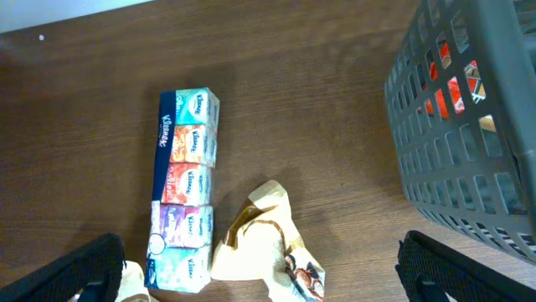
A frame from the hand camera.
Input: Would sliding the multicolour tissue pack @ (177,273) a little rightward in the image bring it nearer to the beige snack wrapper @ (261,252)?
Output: yes
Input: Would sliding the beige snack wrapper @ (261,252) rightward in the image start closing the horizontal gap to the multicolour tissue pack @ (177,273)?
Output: no
